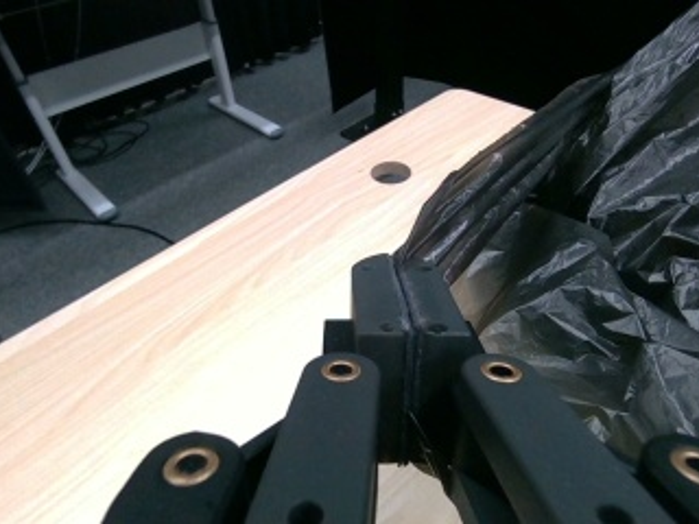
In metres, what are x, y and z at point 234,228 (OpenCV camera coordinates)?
(-0.126, -0.037, 0.520)

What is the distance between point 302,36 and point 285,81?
1.372 feet

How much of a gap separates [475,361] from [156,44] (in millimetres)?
2159

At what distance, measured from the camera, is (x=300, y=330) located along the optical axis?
16.24 inches

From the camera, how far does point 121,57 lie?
5.946ft

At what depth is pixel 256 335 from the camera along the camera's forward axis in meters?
0.41

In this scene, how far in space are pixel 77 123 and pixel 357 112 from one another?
4.064 ft

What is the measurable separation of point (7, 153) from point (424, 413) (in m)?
1.71

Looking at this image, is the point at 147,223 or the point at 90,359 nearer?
the point at 90,359

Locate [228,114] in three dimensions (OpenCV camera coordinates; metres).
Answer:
(-0.551, -0.671, 2.152)

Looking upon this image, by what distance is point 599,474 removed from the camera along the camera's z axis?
0.170 ft

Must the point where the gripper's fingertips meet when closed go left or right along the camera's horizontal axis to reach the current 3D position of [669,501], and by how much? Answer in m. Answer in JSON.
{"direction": "right", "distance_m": 0.026}

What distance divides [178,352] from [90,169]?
1802 millimetres

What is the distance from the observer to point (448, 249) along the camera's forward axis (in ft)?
0.49

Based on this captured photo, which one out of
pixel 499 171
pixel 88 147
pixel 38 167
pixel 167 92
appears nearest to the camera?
pixel 499 171

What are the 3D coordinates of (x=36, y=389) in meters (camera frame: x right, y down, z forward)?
(-0.256, 0.104, 0.384)

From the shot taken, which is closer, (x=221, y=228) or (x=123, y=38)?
(x=221, y=228)

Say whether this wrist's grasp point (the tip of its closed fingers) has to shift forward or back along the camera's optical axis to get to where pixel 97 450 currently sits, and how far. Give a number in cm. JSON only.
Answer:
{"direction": "forward", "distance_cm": 23.0}

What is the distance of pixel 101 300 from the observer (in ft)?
1.49

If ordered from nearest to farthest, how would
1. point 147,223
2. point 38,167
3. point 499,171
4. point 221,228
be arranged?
point 499,171 → point 221,228 → point 147,223 → point 38,167

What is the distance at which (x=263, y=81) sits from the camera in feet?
7.85

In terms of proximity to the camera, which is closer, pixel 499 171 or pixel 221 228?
pixel 499 171

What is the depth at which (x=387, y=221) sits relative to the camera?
514 mm

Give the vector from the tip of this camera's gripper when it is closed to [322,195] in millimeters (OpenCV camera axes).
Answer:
(-41, -85, 442)

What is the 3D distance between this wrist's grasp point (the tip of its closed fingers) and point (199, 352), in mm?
327

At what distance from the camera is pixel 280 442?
5.8 centimetres

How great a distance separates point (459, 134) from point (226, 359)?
430mm
